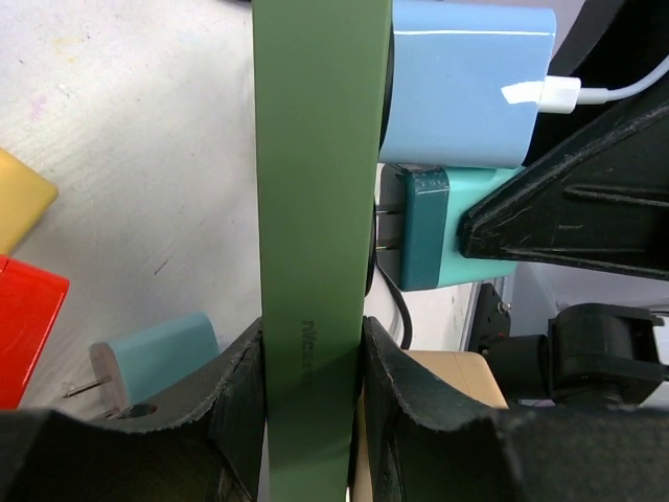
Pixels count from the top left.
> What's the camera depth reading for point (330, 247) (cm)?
10.4
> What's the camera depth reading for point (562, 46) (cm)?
16.0
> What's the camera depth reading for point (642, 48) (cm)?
14.8
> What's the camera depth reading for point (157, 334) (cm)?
16.2
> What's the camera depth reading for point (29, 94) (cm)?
16.9
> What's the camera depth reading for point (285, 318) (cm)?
11.1
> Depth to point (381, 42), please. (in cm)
8.5
